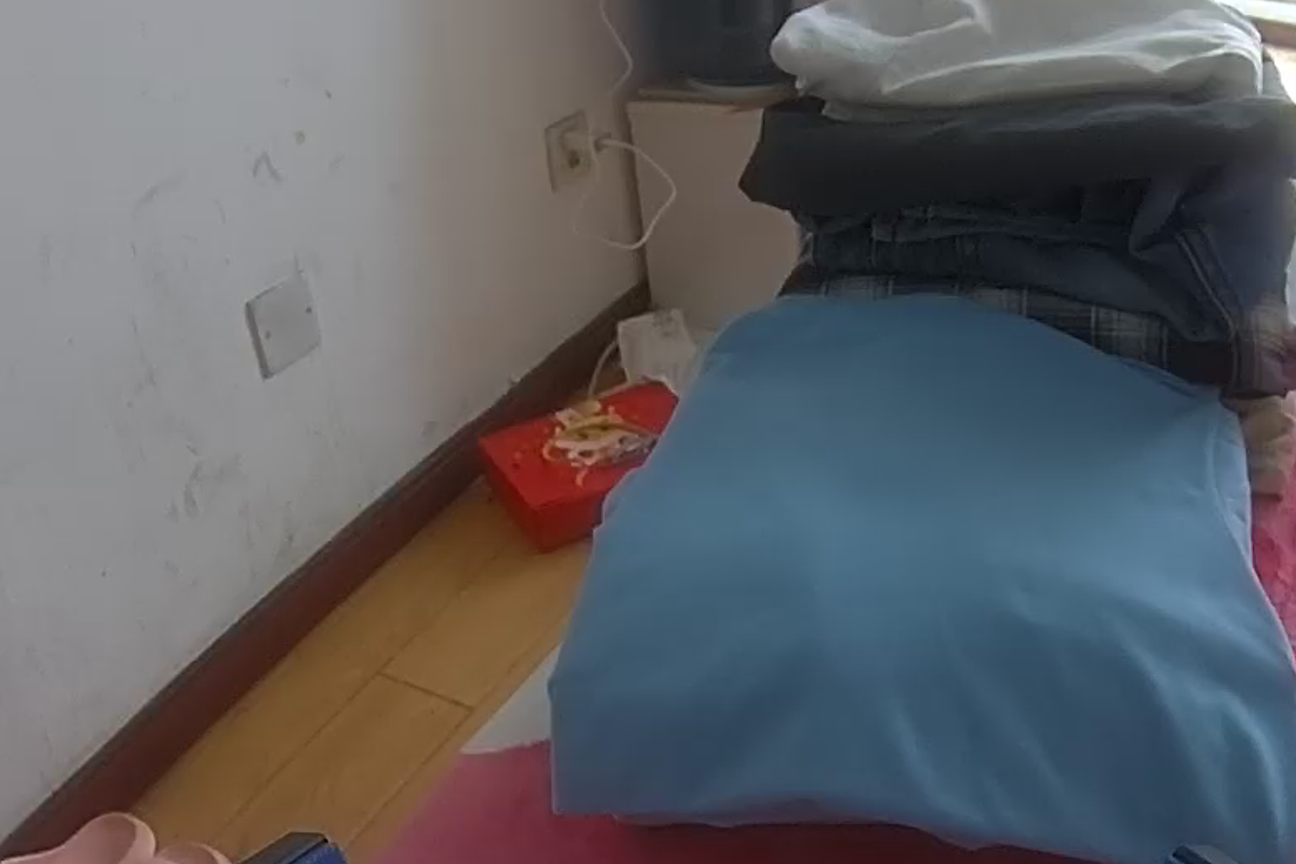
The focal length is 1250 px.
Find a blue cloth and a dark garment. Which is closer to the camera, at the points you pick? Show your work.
Blue cloth: pixel (925, 563), depth: about 32.3 cm
Dark garment: pixel (1156, 210), depth: about 42.3 cm
Compare the depths: 32.3 < 42.3
Closer to the camera: blue cloth
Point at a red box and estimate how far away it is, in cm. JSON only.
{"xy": [545, 495], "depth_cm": 127.0}
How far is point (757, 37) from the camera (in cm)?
136.6
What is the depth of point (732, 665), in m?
0.311
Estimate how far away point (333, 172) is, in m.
1.063
